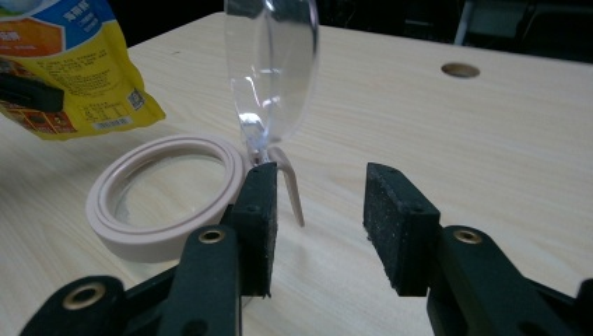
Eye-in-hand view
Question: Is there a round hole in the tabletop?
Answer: Yes, there is a round hole toward the far right of the tabletop.

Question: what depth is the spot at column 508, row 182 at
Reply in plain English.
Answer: It's about 261 mm away.

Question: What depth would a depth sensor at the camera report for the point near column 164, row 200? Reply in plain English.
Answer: Roughly 270 mm from the viewpoint.

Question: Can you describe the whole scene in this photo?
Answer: A dark two-fingered gripper reaches over a pale wood-grain table. On the left are a pale ring that looks like a roll of tape and a colourful packet, with a clear, shiny object standing near the ring. The background beyond the table is dark.

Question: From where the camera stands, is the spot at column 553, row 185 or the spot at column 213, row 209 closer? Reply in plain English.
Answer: Pretty sure it's the spot at column 213, row 209.

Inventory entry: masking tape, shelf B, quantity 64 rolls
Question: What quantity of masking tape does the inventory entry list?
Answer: The entry lists 64 rolls.

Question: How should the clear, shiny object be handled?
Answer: Grip it gently so that its clear surface isn't scratched or cracked.

